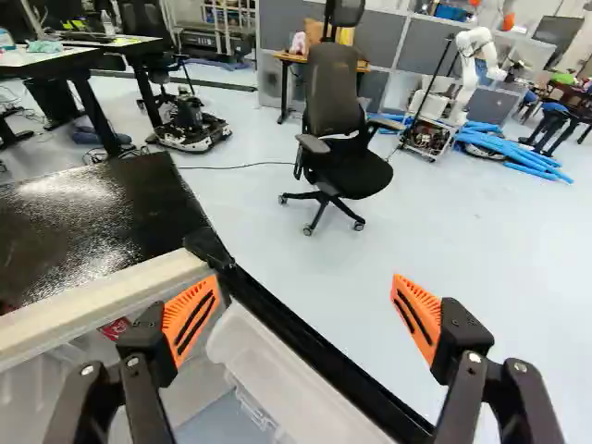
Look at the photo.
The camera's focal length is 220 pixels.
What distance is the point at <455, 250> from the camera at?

1.6 m

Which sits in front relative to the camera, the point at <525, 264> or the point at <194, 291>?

the point at <194, 291>

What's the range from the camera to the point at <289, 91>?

3.1 m

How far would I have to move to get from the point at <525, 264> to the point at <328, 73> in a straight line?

1.8 m

